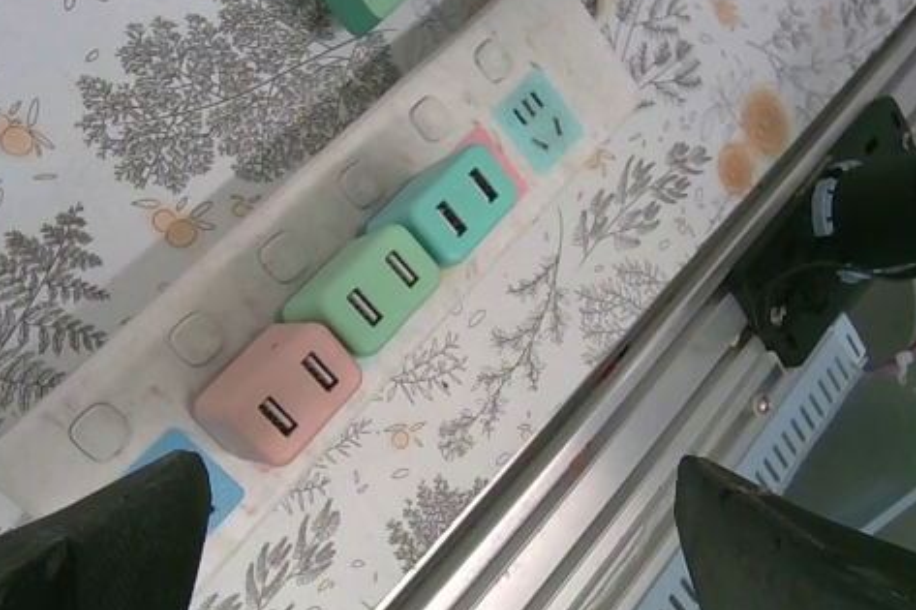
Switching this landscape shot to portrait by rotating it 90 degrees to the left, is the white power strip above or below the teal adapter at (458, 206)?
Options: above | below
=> below
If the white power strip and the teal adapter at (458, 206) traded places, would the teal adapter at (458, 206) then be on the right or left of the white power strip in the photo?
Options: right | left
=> left
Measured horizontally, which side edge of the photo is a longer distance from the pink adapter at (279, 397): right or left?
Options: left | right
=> right
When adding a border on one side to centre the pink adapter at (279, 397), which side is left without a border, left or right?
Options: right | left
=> right
